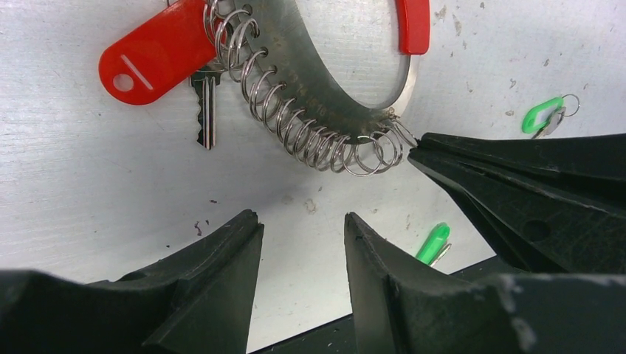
Distance from the jaw tips to the plain silver key along the approach axis?
Answer:
27 mm ahead.
Report the distance the red tag lies ahead of the fingertips along the gripper's heading.
Answer:
That'd be 27 mm.
Does the red tag lie left or right of the jaws?
Answer:
Should be left.
do i go right to grab the plain silver key? Reply YES or NO.
Answer:
NO
